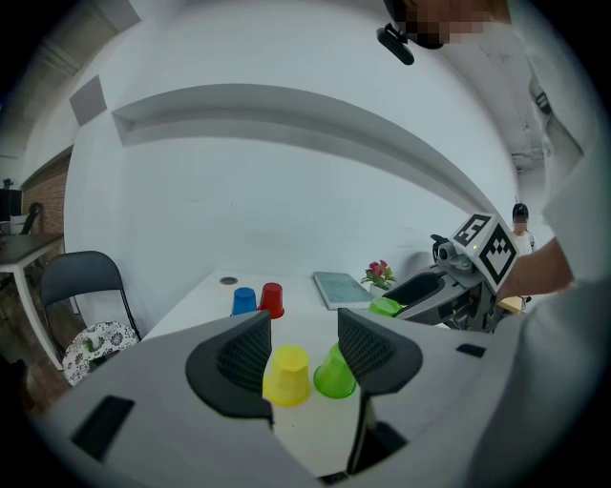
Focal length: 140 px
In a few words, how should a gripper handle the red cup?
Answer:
Grip its sides gently, without squeezing.
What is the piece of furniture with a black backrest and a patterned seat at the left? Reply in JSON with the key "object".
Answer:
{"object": "chair"}
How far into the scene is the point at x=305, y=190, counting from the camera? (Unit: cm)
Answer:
58.3
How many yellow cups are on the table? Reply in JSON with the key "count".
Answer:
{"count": 1}
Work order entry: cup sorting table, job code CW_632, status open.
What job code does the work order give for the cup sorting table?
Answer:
The job code is CW_632.
